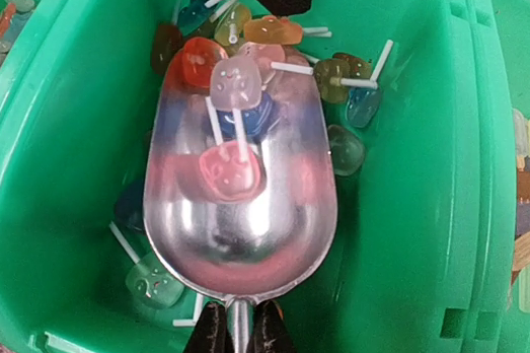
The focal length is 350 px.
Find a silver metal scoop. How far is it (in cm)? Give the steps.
Position in the image: (243, 253)
Endpoints: (146, 230), (335, 223)
Size in the image = √((335 − 146)² + (230 − 223)²) = 189 px
Actual size ≈ 5.4 cm
Distance from the camera = focal length × actual size ÷ size in the image = 350 × 5.4 ÷ 189 = 10.0 cm
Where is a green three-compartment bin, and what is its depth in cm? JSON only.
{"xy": [18, 253], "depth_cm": 7.5}
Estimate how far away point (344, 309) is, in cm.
11.7
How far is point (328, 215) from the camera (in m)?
0.10
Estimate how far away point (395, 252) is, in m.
0.09
